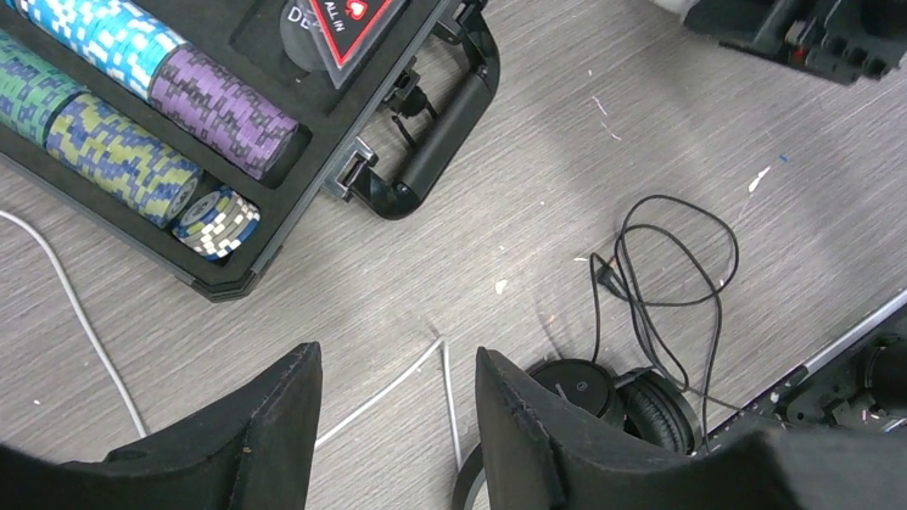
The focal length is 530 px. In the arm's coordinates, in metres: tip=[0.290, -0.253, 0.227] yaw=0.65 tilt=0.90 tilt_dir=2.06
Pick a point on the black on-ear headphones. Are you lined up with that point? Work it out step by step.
Black on-ear headphones: at (636, 399)
Going straight down, the gripper lands at: (339, 324)
Error right in the picture ≈ 0.188 m
Error up in the picture ≈ -0.049 m
Picture right, in the arm's axes = (cos(yaw), sin(yaw)) = (cos(0.65), sin(0.65)) = (0.796, 0.605)
Picture up, in the arm's axes = (-sin(yaw), cos(yaw)) = (-0.605, 0.796)
Move = error right · picture right + error up · picture up = 0.188 · (0.796, 0.605) + (-0.049) · (-0.605, 0.796) = (0.179, 0.075) m
Target = tip + move = (0.290, -0.253) + (0.179, 0.075) = (0.469, -0.178) m
Length of the move = √(0.179² + 0.075²) = 0.194 m
Lined up (within 0.02 m)? 0.194 ≥ 0.02, so no
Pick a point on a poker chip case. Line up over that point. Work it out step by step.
Poker chip case: at (307, 156)
Going straight down, the gripper lands at: (339, 324)
Error right in the picture ≈ -0.023 m
Error up in the picture ≈ 0.098 m
Picture right, in the arm's axes = (cos(yaw), sin(yaw)) = (cos(0.65), sin(0.65)) = (0.796, 0.605)
Picture up, in the arm's axes = (-sin(yaw), cos(yaw)) = (-0.605, 0.796)
Move = error right · picture right + error up · picture up = -0.023 · (0.796, 0.605) + 0.098 · (-0.605, 0.796) = (-0.078, 0.064) m
Target = tip + move = (0.290, -0.253) + (-0.078, 0.064) = (0.212, -0.189) m
Length of the move = √((-0.078)² + 0.064²) = 0.101 m
Lined up before the move (within 0.02 m)? 0.101 ≥ 0.02, so no
